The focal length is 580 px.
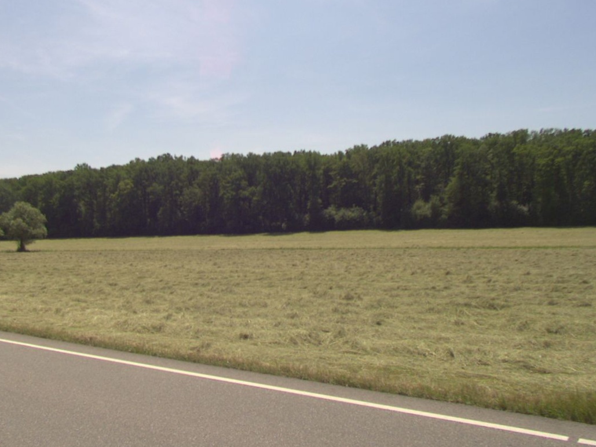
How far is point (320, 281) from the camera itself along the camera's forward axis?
3653cm

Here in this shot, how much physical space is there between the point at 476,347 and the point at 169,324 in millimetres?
9469

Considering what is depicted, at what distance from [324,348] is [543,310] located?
10149mm

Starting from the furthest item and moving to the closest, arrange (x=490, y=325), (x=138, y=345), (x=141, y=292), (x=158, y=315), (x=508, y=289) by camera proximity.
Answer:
(x=141, y=292), (x=508, y=289), (x=158, y=315), (x=490, y=325), (x=138, y=345)

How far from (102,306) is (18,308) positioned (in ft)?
12.5

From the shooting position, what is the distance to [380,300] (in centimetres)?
2423

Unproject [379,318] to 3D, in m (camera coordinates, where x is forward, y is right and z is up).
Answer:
(18.86, 2.53, -2.93)

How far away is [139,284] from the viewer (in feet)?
124

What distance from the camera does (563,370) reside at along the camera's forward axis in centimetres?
1131

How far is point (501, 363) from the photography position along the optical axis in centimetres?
1214

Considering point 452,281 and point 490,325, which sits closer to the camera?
point 490,325

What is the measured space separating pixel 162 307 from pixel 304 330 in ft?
26.2

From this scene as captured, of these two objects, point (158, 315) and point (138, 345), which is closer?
point (138, 345)

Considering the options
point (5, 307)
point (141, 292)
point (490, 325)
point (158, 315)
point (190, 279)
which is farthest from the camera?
point (190, 279)

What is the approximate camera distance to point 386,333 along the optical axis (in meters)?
15.9

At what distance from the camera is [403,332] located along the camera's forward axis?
1615cm

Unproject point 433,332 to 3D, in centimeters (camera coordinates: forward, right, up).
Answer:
(1651, 365, -293)

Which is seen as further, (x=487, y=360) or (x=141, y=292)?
(x=141, y=292)

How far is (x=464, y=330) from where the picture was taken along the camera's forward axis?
54.4 feet

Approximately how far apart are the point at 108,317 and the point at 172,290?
39.7ft

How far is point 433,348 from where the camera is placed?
43.2 ft

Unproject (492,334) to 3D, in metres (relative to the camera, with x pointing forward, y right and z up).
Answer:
(15.86, 4.96, -2.83)

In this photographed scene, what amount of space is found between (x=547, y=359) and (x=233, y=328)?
29.1 feet
